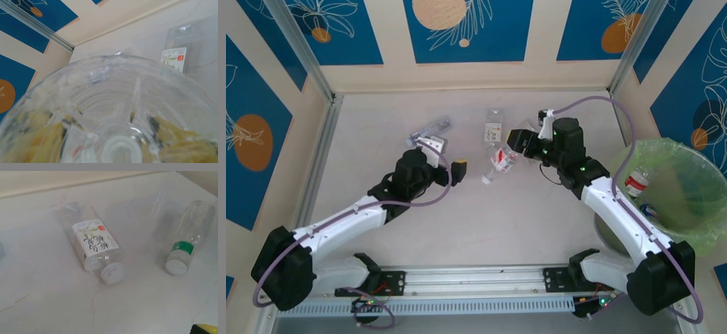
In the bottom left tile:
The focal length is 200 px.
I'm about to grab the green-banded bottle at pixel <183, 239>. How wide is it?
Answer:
about 5.8 centimetres
